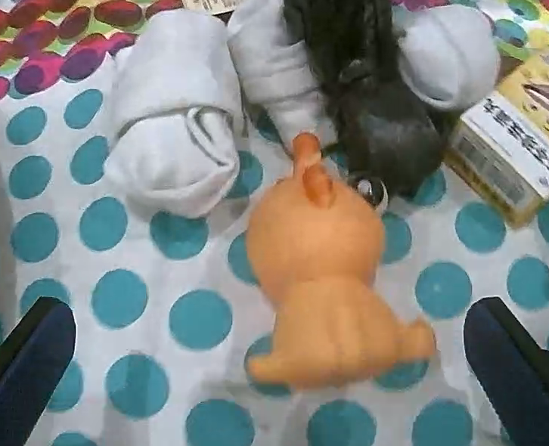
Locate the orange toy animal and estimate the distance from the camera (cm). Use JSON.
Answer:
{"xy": [325, 267], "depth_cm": 14.1}

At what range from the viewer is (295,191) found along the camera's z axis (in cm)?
14.3

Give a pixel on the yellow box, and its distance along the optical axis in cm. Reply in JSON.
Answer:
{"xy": [537, 131], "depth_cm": 17.5}

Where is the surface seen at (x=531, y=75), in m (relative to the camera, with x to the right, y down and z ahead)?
(0.122, -0.066, 0.188)

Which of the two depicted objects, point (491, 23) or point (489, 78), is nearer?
point (489, 78)

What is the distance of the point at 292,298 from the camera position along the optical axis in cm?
14.2

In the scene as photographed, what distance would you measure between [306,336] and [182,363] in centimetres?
6.0

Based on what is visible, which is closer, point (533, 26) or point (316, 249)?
point (316, 249)

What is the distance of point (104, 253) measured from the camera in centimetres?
18.6

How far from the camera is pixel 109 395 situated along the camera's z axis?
0.530 ft

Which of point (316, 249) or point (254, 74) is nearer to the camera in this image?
point (316, 249)

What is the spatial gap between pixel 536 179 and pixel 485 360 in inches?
3.97

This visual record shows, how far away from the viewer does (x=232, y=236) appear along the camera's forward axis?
19.0cm

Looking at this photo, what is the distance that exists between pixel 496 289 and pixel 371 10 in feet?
0.409

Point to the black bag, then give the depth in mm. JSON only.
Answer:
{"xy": [355, 32], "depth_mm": 163}

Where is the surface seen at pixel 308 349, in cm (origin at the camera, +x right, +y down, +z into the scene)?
(1.0, 3.6, 13.0)

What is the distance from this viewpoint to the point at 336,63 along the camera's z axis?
0.170m

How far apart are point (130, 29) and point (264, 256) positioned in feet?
0.552

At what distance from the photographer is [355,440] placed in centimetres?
15.5

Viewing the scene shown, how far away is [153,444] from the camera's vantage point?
0.154 m

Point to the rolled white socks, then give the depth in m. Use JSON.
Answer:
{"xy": [181, 131], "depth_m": 0.162}
